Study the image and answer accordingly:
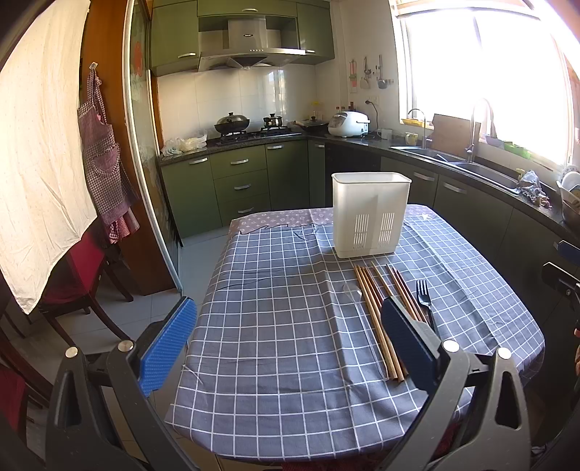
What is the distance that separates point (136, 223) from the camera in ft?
3.533

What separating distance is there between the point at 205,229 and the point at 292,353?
1.788 meters

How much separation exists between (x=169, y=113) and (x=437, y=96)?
2.317 meters

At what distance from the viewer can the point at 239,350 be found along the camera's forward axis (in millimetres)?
271

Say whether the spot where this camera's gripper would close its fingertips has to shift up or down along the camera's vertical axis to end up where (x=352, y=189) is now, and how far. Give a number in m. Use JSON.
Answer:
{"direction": "up", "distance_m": 0.114}

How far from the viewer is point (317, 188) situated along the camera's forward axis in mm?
1973

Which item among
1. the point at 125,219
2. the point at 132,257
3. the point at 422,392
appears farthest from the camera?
the point at 132,257

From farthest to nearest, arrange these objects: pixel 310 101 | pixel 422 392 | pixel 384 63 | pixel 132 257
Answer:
pixel 310 101 > pixel 384 63 > pixel 132 257 > pixel 422 392

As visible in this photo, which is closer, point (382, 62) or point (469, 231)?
point (469, 231)

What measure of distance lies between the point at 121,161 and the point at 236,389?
3.936ft

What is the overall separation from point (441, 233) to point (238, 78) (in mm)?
2243

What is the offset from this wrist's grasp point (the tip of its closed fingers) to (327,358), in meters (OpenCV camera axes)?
(0.051, 0.120, 0.122)

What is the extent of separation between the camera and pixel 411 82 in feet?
4.188

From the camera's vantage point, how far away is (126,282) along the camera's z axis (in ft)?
4.322

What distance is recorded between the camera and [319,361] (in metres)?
0.250

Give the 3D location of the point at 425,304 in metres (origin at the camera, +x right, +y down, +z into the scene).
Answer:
(0.221, 0.109, 0.299)

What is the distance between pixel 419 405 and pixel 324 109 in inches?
99.68

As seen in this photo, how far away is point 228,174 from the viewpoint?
172.6cm

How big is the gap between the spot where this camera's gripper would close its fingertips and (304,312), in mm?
212

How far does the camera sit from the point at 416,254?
1.380 feet

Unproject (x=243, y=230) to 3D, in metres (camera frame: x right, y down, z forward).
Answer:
(-0.115, -0.018, 0.563)

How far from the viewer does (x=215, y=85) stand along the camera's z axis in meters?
1.734

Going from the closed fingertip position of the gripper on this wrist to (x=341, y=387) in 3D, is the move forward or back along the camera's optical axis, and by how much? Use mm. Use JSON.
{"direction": "forward", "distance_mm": 84}

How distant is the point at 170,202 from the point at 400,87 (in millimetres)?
2098

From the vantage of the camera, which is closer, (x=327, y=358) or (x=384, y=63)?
(x=327, y=358)

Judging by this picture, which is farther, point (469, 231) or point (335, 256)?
point (469, 231)

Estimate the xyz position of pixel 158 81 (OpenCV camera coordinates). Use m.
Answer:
(-1.233, -1.491, 1.469)
